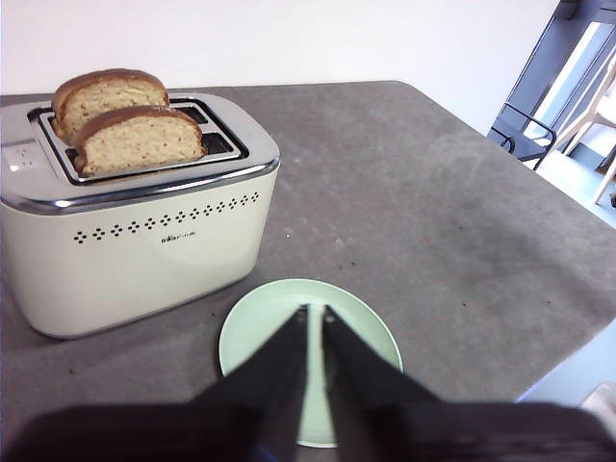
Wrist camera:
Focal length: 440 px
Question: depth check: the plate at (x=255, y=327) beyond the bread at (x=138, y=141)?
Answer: Yes

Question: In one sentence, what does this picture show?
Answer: It shows a toaster holding two slices of bread beside a plate on a table, with a dark gripper in the foreground.

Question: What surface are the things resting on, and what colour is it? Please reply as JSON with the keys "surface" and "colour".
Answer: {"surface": "table", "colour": "dark grey"}

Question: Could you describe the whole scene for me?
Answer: A cream toaster with a metallic top stands on a dark grey table, with two slices of bread sticking out of its slots. A pale green plate lies on the table nearby, partly hidden by the blurry dark gripper at the bottom of the view.

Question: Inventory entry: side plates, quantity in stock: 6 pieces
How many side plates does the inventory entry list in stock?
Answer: The inventory entry lists 6 pieces in stock.

